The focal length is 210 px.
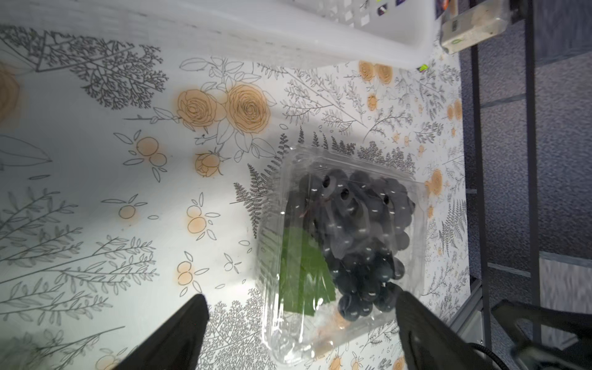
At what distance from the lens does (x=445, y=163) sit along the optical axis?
40.3 centimetres

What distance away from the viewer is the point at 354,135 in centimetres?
25.6

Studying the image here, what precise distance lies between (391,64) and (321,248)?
0.385 ft

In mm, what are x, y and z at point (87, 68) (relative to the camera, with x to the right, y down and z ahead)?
(-126, -64, 124)

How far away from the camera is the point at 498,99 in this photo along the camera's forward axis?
1.470 feet

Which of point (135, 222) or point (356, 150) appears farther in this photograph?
point (356, 150)

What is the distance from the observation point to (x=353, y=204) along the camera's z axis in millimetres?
151

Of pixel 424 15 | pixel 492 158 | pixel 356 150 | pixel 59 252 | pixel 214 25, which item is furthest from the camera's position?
pixel 492 158

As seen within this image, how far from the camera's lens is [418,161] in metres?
0.344

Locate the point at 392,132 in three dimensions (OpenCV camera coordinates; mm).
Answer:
(136, -70, 302)

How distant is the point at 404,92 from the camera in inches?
12.55

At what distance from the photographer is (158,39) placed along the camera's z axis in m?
0.126

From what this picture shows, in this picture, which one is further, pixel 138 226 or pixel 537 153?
pixel 537 153

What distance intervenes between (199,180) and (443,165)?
0.424 m

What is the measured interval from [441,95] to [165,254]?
48.4cm

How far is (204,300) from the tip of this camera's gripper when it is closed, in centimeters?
4.3

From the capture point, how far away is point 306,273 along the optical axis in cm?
14.3

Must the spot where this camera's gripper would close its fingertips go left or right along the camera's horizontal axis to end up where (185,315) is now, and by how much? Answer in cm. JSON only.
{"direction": "left", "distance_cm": 4.3}

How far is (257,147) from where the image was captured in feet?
0.605

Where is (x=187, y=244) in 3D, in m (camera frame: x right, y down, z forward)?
(-0.083, 0.042, 0.154)

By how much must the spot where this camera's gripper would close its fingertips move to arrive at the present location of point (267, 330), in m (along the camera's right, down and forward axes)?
(-0.028, 0.071, 0.089)

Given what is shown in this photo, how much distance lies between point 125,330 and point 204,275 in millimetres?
52

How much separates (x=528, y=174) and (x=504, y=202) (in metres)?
0.068

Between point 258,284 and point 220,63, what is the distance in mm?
177

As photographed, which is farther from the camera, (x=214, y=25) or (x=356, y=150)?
(x=356, y=150)

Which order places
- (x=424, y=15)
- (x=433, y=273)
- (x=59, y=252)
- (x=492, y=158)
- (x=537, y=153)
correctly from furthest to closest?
(x=492, y=158) > (x=537, y=153) > (x=433, y=273) > (x=424, y=15) > (x=59, y=252)

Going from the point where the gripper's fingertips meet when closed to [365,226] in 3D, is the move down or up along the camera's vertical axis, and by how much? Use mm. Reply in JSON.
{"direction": "up", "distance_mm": 21}
